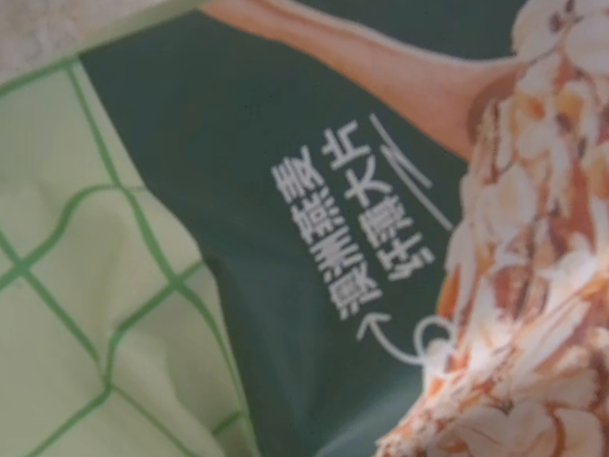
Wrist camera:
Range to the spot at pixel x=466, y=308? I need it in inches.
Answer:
Its depth is about 3.2 in.
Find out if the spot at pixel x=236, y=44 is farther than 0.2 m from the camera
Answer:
Nope.
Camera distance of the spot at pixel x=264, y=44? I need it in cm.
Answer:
Looks like 9.0 cm.
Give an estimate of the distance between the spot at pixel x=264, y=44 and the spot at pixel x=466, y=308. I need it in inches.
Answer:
Just about 2.0 in.
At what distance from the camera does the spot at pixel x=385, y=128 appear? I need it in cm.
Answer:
8.8 cm, roughly.
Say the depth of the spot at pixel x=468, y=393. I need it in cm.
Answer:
About 8.7 cm.
